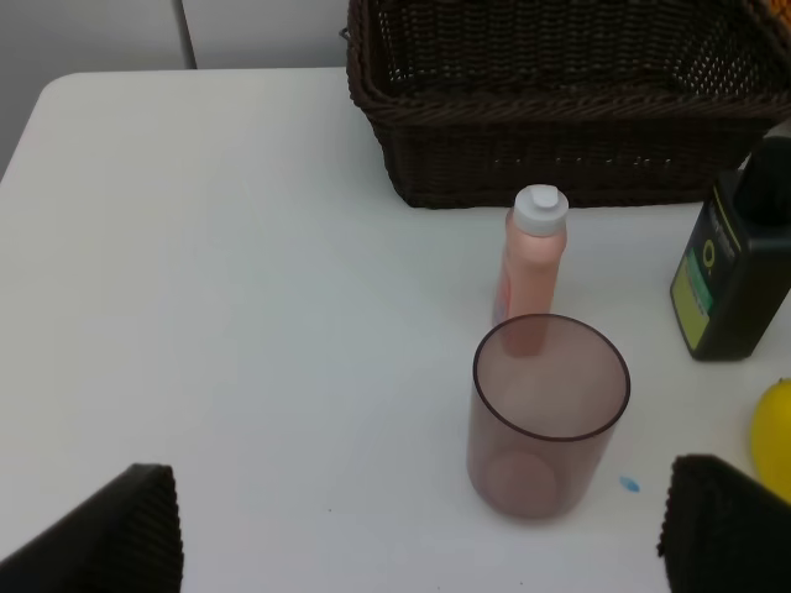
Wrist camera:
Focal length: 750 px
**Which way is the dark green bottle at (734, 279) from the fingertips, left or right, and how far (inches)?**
6.9 in to the right.

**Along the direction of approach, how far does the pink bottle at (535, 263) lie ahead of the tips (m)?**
About 0.272 m.

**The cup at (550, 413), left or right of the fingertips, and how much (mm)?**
73 mm to the right.

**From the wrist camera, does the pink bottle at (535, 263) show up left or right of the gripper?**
Right.

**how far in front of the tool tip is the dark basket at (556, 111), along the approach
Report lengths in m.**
About 0.379 m.

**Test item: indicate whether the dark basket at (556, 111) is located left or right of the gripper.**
Right.

